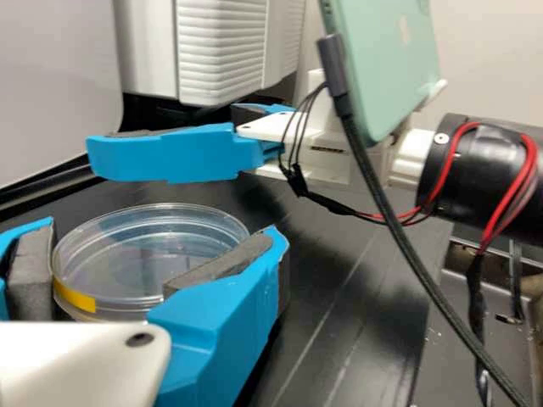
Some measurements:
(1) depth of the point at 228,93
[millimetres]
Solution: 391 mm
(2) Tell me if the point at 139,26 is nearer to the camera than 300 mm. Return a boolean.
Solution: False
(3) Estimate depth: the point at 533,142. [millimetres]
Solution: 175 mm
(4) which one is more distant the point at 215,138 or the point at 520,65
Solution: The point at 520,65
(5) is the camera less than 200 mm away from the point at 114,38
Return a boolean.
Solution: False
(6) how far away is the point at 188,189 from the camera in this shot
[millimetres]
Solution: 300 mm
